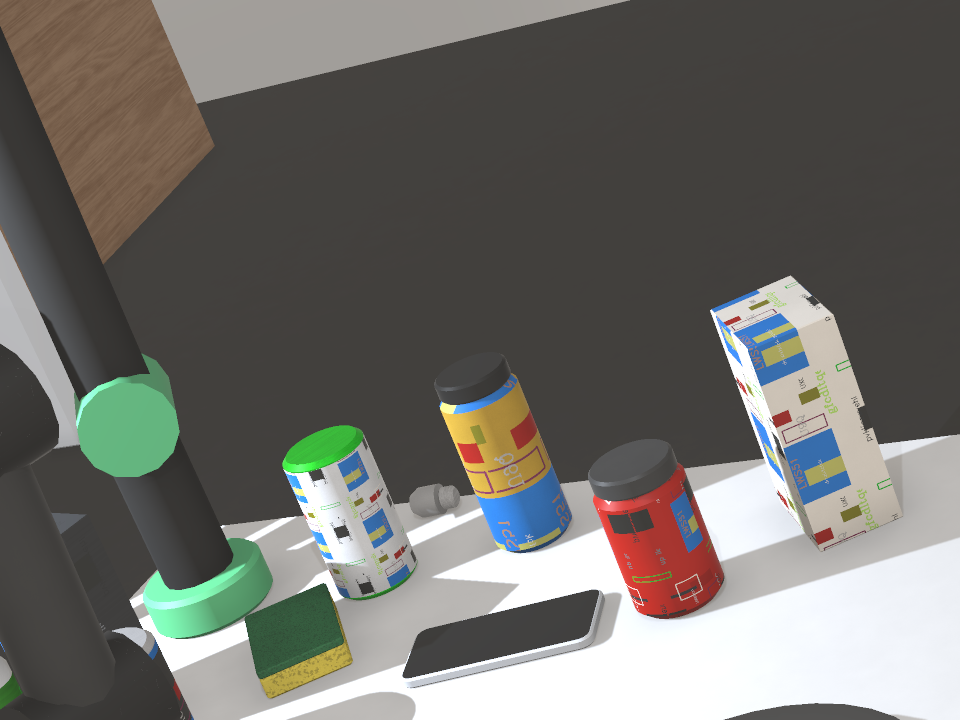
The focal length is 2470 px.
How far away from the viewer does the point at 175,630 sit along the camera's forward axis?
6.364 ft

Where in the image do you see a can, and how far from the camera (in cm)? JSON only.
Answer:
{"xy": [350, 512], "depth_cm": 185.6}

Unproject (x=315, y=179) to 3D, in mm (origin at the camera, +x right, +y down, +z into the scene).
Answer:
(-409, -449, 6131)

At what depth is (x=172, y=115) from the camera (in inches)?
261.00

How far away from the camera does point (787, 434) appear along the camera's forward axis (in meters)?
1.661

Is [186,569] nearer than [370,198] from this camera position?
Yes

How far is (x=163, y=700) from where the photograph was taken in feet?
5.056

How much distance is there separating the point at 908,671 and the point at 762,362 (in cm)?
24.0

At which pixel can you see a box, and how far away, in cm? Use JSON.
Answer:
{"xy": [807, 412], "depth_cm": 165.9}

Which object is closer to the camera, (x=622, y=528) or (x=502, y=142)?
(x=622, y=528)

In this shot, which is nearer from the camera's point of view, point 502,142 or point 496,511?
point 496,511

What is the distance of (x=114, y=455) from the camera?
74.13 inches

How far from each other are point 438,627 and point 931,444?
37.9cm

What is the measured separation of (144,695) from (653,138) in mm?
4000

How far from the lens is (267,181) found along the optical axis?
247.20 inches

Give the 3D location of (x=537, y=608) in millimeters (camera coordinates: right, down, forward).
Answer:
(41, 177, 1754)

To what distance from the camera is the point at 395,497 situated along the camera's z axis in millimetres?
4167

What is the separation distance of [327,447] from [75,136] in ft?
14.522

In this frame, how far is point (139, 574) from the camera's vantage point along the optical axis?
168.21 inches
